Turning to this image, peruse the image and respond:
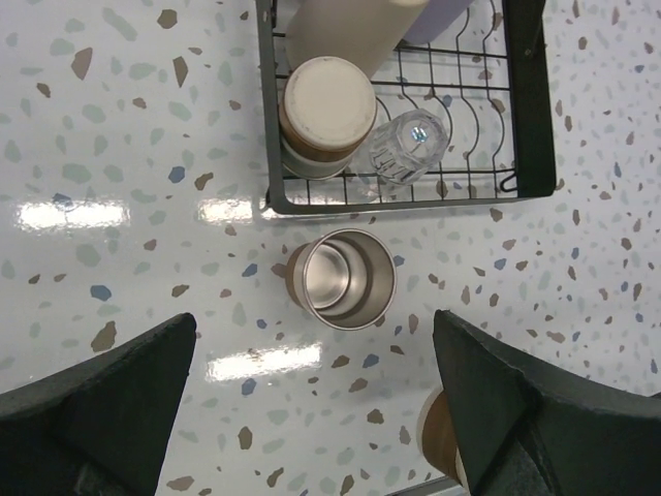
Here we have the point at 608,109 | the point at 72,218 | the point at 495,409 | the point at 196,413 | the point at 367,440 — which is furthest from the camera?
the point at 608,109

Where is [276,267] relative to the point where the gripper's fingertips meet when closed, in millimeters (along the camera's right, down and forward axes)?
(-48, -10, 223)

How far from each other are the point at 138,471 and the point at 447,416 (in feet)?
0.753

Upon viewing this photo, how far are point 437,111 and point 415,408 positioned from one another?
31.8 cm

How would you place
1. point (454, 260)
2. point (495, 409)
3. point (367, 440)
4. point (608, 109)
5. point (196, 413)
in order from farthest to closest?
point (608, 109) > point (454, 260) > point (367, 440) > point (196, 413) > point (495, 409)

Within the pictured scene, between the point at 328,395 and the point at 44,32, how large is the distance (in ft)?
1.269

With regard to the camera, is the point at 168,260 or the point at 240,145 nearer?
the point at 168,260

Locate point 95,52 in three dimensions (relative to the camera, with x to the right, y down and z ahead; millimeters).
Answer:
(-197, -162, 324)

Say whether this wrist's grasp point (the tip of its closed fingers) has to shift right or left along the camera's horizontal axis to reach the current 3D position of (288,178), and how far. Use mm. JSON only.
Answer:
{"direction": "left", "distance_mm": 34}

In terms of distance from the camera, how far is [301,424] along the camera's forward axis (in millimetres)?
375

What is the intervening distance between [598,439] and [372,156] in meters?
0.313

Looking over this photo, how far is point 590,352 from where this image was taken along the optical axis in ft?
1.668

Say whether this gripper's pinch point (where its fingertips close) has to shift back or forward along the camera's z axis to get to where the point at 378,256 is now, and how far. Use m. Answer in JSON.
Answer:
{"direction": "forward", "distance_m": 0.183}

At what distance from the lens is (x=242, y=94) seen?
0.364 metres

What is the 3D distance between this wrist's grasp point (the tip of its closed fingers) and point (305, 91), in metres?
0.183

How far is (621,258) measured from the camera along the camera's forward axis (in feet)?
1.748

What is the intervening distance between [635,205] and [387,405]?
44.3cm

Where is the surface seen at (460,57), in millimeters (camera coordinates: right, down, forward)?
(137, -215, 444)

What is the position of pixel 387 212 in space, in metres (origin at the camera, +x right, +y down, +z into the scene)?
(0.052, -0.040, 0.413)

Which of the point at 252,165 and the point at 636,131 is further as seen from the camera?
the point at 636,131

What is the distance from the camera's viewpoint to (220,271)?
354 millimetres

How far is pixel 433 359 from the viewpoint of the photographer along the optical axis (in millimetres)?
427

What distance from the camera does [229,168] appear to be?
359 mm

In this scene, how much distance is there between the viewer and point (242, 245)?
361 mm

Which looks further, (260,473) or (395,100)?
(395,100)

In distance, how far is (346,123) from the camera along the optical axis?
0.914ft

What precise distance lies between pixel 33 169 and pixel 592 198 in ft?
1.978
